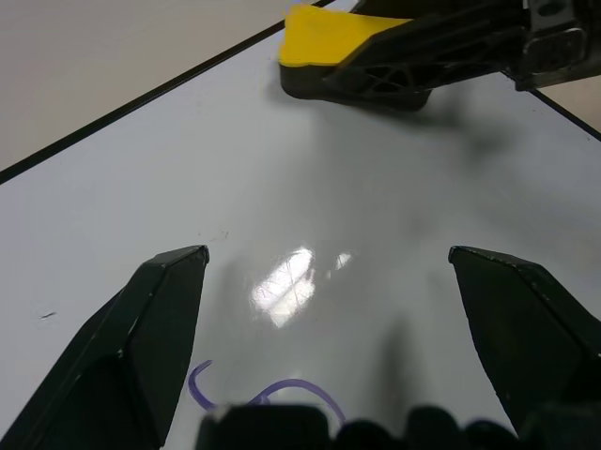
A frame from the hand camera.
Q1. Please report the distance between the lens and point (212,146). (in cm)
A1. 14.9

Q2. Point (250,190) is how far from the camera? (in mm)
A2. 142

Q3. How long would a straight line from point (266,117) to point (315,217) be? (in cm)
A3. 5.3

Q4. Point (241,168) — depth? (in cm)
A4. 14.6

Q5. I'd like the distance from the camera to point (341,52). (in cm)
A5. 14.6

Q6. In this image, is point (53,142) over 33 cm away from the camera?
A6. No

